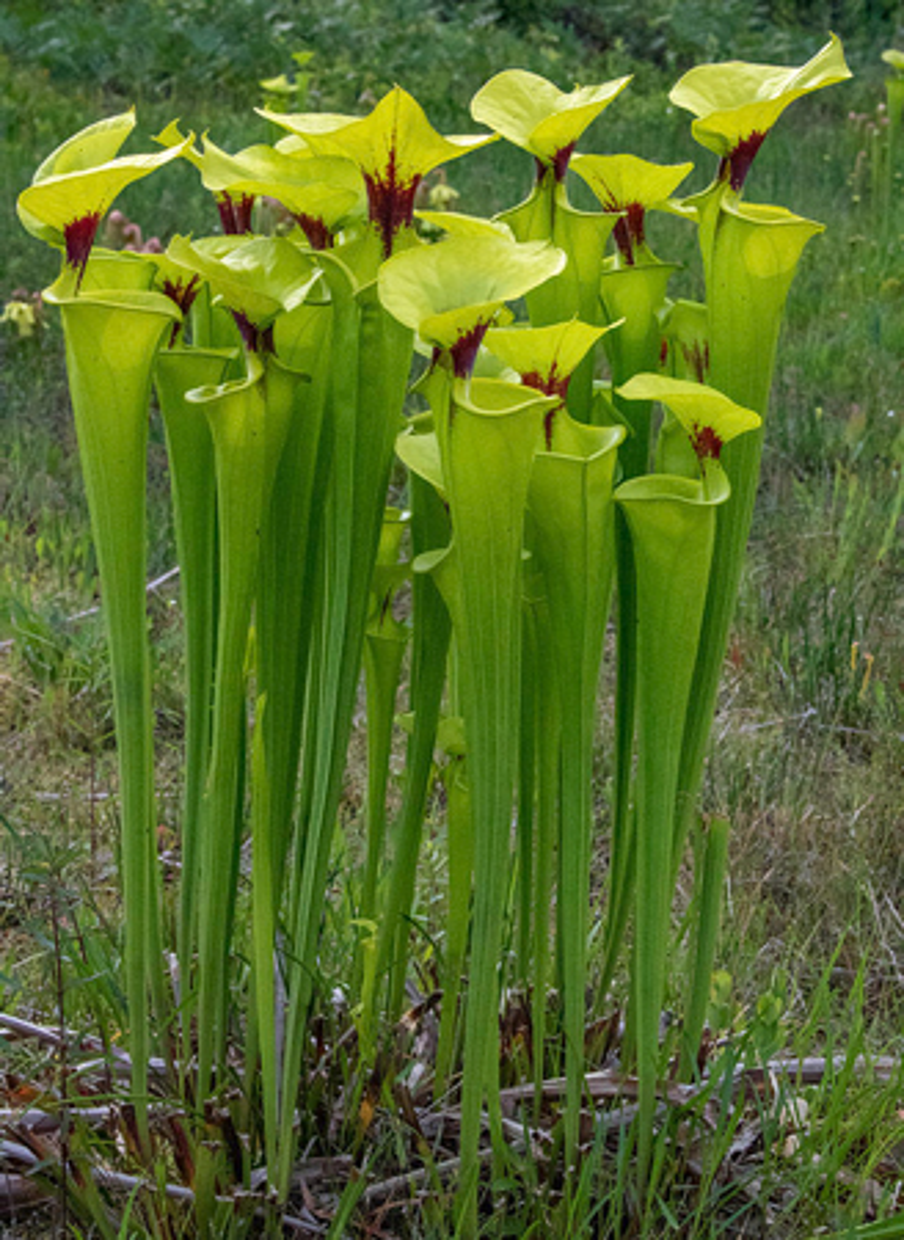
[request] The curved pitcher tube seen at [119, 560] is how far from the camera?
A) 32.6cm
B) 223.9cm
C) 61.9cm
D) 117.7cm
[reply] D) 117.7cm
